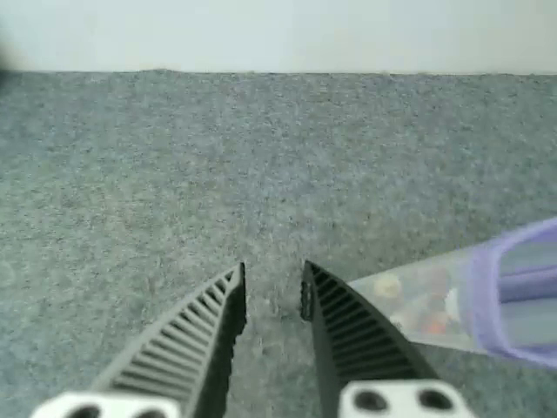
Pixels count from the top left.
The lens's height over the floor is 30 centimeters.
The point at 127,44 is 3 centimeters above the floor.
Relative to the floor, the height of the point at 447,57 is 2 centimeters.
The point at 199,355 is 21 centimeters above the floor.
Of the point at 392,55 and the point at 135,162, the point at 135,162 is lower.
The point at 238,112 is 0 centimeters above the floor.
